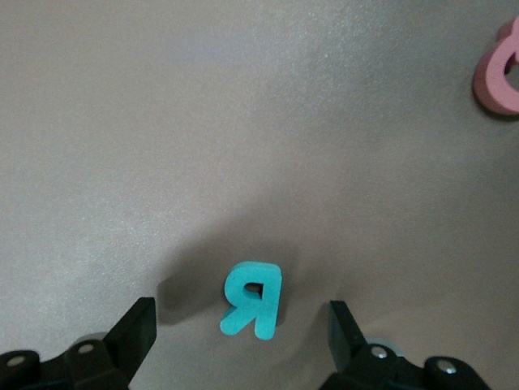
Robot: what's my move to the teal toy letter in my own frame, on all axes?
Right 0.2 in, then up 0.6 in, then back 0.8 in
